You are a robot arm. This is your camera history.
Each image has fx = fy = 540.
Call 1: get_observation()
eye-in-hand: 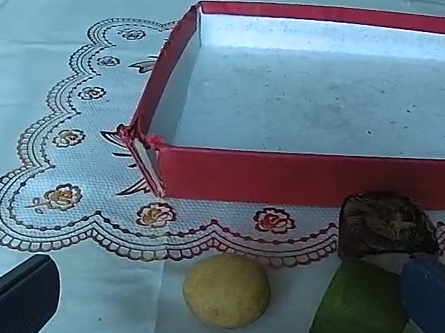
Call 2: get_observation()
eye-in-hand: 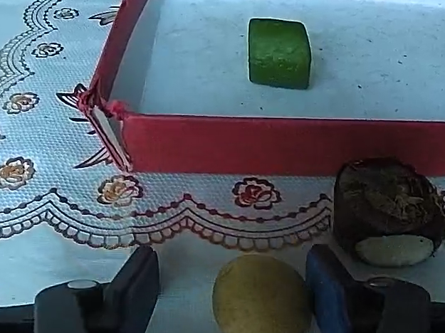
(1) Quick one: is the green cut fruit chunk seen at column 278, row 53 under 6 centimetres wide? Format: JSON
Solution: {"answer": true}
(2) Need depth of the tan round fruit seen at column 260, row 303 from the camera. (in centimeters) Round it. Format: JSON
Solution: {"answer_cm": 13}
